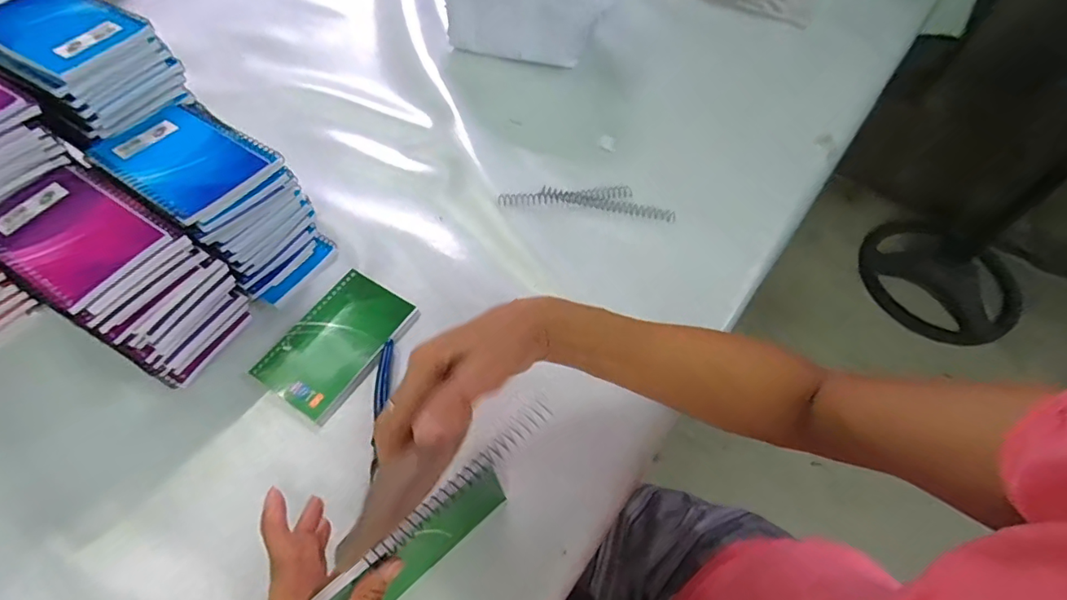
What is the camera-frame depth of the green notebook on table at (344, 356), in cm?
46.3
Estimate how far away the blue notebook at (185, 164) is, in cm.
42.9
